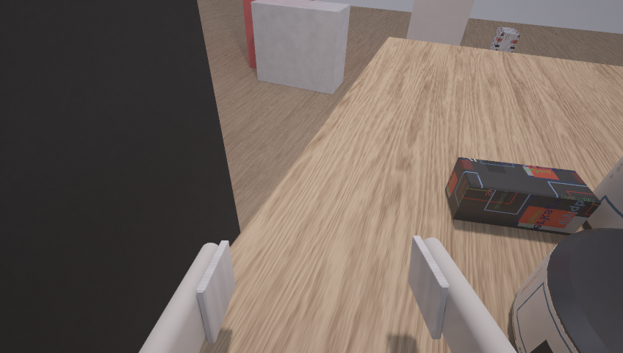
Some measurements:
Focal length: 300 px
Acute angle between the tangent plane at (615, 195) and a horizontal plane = 90°
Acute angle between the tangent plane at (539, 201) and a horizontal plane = 90°
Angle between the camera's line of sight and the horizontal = 39°
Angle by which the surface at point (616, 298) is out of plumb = 90°
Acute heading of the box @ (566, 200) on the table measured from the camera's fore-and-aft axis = 81°
